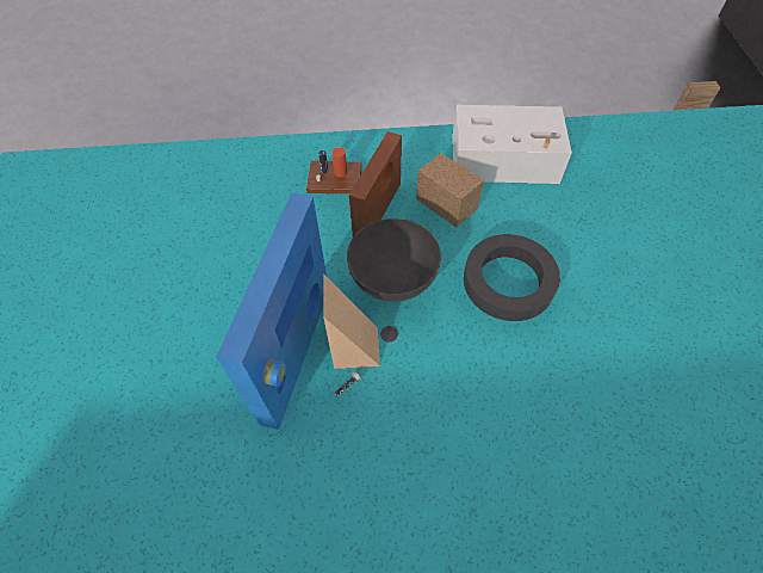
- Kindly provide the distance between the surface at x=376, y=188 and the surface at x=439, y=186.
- 8.8 centimetres.
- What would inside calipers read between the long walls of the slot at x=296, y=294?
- 3.8 centimetres.
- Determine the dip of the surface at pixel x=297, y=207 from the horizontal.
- 0°.
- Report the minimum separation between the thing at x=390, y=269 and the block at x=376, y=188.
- 0.6 centimetres.
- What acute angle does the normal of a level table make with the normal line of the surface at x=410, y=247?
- 50°.
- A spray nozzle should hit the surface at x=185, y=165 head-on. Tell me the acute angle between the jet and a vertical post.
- 0°.
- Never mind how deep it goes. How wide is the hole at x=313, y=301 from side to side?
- 4.3 centimetres.
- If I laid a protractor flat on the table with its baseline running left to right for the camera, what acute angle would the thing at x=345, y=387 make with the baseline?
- 43°.
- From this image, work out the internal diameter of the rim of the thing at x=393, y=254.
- 11.0 centimetres.
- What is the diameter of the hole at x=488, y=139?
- 1.8 centimetres.
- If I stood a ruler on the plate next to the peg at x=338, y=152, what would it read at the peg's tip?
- 3.9 centimetres.
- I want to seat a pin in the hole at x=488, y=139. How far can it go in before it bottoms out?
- 0.8 centimetres.
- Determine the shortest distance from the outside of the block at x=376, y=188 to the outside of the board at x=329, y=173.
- 2.6 centimetres.
